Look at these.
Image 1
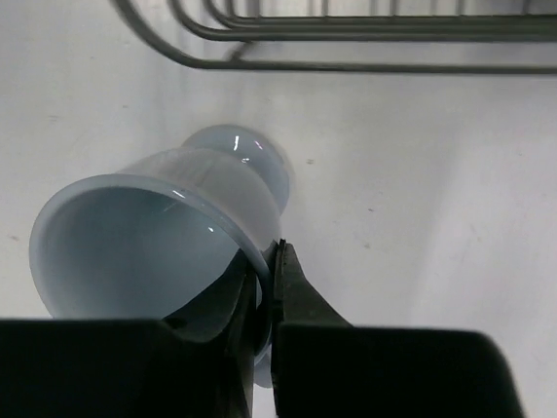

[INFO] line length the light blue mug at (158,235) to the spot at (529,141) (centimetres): 21
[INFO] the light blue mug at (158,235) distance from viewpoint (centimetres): 17
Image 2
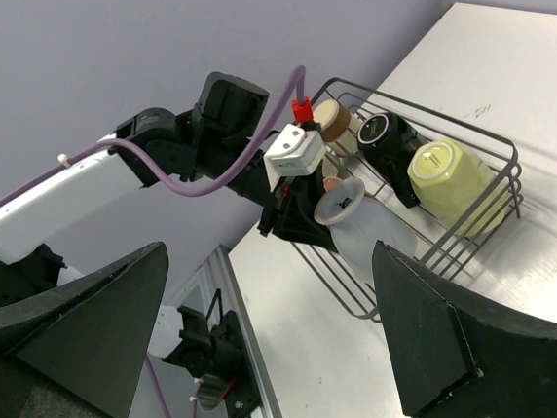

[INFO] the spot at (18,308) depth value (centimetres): 8
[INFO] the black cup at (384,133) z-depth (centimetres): 49
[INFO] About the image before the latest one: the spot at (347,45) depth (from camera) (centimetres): 19
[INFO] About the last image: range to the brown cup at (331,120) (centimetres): 65
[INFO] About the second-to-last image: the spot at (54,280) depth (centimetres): 14
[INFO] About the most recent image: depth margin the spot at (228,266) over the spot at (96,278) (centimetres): 75
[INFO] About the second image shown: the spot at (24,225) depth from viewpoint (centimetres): 41
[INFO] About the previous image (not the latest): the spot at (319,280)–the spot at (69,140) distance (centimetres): 16
